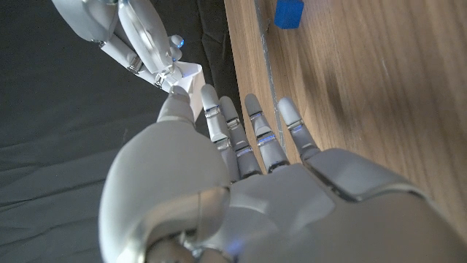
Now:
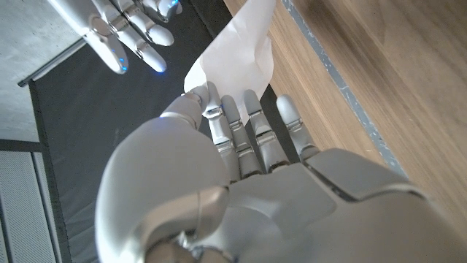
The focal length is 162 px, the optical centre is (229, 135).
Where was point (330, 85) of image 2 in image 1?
[274, 124]
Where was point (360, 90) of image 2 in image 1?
[287, 138]
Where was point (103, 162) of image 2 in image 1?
[44, 106]
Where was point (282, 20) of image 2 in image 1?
[258, 54]
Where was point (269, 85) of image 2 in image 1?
[239, 96]
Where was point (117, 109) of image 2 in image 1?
[76, 54]
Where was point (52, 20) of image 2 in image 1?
out of view
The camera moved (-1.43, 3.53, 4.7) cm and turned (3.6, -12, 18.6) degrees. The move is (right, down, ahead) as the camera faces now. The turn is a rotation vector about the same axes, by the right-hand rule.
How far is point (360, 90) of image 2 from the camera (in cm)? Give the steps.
In image 1: (287, 138)
Lens distortion: small
With the camera's turn undone = (287, 138) rotated by (-3.6, 12, -18.6) degrees = (328, 122)
Shift in x = 328 - 360 = -32 px
Pixels from centre = 328 - 229 = 99 px
Depth = (focal length * move right - pixels from centre * move ahead) / shift = (162 * (-1.43) - 99 * 4.7) / (-32) = (-231.66 - 465.3) / (-32) = -696.96 / (-32) = 21.8 cm
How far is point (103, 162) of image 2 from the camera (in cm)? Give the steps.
In image 1: (44, 106)
Lens distortion: small
With the camera's turn undone = (44, 106) rotated by (-3.6, 12, -18.6) degrees = (109, 165)
Shift in x = 109 - 103 = 6 px, too small to triangulate
Estimated depth: about 57.8 cm
